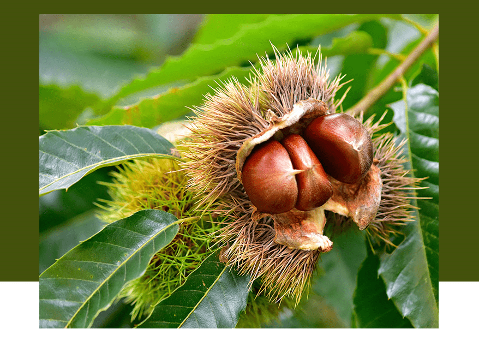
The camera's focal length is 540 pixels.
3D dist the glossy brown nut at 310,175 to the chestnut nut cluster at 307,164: 4 mm
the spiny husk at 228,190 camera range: 213 mm
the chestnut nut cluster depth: 200 mm
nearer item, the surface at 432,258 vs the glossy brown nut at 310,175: the glossy brown nut at 310,175
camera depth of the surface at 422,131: 260 mm
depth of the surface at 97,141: 229 mm
